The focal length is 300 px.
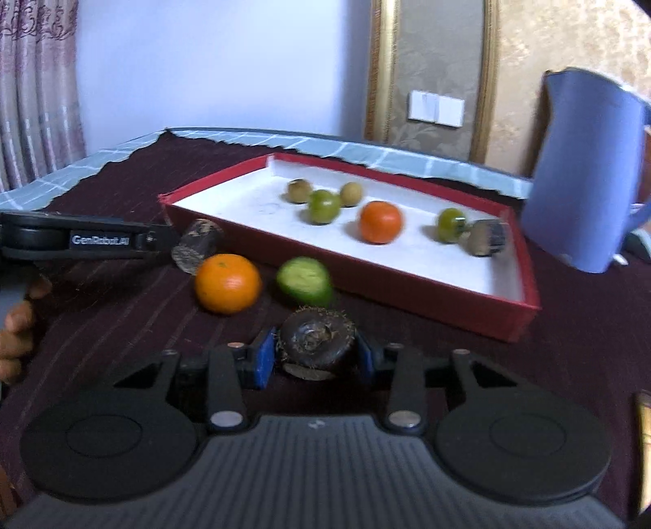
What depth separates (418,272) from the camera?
23.7 centimetres

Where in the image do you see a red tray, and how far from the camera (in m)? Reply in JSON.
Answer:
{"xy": [407, 280], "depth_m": 0.182}

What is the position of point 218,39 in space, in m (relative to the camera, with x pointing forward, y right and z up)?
(0.821, -0.347, 0.772)

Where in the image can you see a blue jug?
(586, 170)

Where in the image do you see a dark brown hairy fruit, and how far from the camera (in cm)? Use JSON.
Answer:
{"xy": [315, 344], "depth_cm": 12.5}

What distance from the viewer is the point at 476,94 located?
2.458 ft

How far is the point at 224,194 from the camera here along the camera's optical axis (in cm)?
33.8

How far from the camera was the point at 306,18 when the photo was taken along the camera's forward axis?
76.0 cm

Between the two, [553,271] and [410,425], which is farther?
[553,271]

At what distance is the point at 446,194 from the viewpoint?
32.2 centimetres

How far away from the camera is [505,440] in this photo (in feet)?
0.142

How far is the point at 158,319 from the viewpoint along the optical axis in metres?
0.182

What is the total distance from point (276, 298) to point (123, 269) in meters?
0.143

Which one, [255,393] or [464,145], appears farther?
[464,145]

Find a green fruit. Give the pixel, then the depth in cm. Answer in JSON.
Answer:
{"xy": [302, 280], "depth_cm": 18.8}

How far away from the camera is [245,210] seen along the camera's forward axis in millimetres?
321

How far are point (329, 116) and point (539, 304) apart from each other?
0.910 metres

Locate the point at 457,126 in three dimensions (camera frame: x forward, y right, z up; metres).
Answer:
(0.810, 0.441, 0.413)

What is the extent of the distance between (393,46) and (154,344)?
92.3 centimetres

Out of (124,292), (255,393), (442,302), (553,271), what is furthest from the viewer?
(553,271)

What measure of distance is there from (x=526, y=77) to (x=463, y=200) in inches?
34.48
